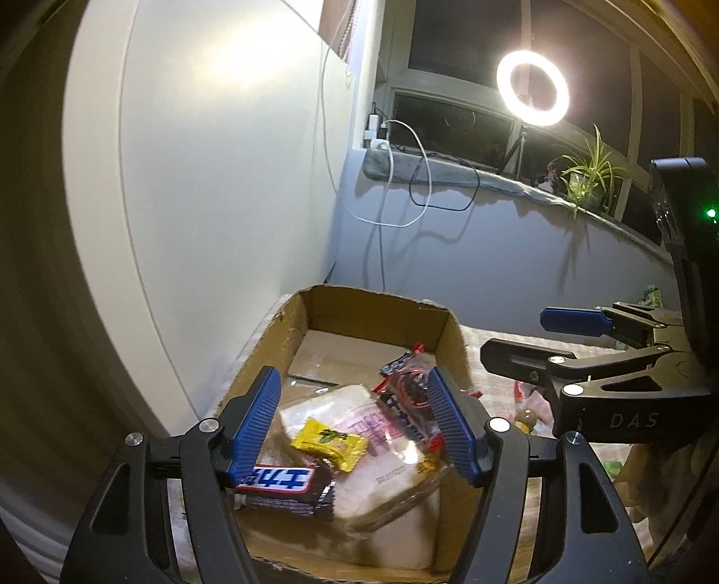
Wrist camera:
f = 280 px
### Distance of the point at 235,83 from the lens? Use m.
0.164 m.

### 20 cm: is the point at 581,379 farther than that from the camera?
No.

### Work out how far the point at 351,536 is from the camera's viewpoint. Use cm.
11.7 cm.

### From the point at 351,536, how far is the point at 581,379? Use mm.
146 mm.

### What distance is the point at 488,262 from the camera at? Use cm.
72.1 cm.

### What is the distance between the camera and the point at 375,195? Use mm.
687 mm.

